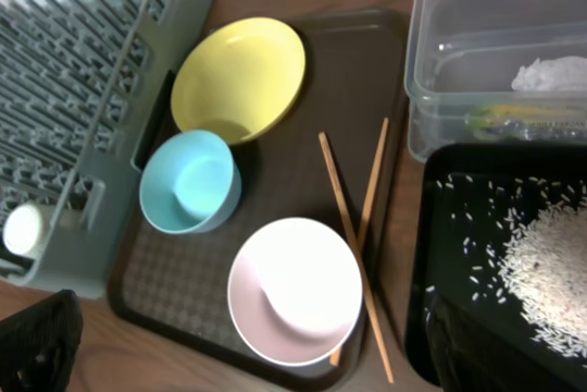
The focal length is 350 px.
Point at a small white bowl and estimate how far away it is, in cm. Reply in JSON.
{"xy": [295, 281], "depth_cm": 34.0}
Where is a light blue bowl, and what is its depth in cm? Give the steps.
Location: (191, 178)
Endpoints: (190, 131), (190, 232)
Size in pixels = 232 − 131 = 101 px
Actual size ≈ 11.6 cm
Depth = focal length × actual size ÷ size in pixels = 350 × 11.6 ÷ 101 = 40.2 cm
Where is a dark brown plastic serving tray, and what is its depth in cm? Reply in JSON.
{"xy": [167, 284], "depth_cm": 40.3}
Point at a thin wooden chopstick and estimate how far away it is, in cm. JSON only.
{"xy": [387, 368], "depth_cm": 28.5}
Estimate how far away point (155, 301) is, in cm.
40.2
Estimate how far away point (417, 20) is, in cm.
27.4
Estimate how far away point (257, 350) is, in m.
0.29
